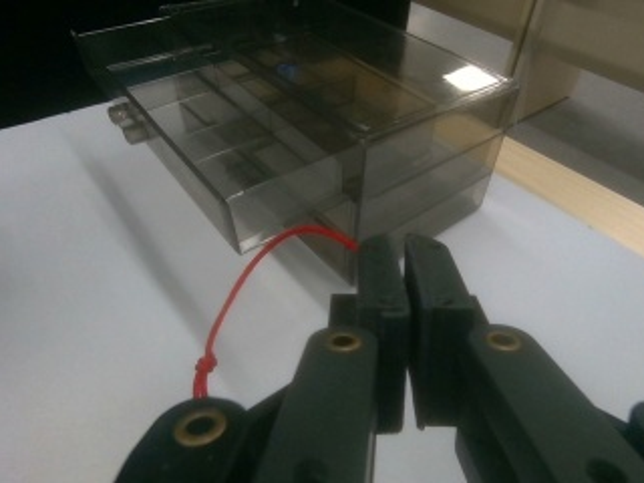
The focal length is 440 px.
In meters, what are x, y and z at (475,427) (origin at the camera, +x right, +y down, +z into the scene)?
(0.025, 0.030, 0.069)

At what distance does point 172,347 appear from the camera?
0.817ft

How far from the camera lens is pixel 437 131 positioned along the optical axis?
0.774 ft

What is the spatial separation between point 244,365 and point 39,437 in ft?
0.32

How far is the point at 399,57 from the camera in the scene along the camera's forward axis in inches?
13.23

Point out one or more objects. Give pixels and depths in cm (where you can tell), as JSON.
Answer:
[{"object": "box", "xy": [337, 129], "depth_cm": 22.0}, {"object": "red cord", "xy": [236, 288]}]

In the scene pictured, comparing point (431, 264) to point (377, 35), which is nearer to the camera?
point (431, 264)

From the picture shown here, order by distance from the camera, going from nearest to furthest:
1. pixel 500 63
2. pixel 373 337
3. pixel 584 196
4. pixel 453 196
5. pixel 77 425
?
pixel 373 337 < pixel 77 425 < pixel 453 196 < pixel 584 196 < pixel 500 63

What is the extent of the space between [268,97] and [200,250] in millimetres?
110

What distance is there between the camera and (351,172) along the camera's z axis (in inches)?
8.60

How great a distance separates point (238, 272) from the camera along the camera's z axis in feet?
0.94

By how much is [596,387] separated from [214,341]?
21.5cm

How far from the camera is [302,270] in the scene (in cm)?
28.8

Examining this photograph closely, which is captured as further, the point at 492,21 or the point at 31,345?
the point at 492,21

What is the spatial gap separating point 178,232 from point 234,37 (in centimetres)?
18.0

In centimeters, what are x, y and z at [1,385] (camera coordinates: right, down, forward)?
(-16.2, 7.3, 23.5)

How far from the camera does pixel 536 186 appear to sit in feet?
1.28

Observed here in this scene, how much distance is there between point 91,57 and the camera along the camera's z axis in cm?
32.3
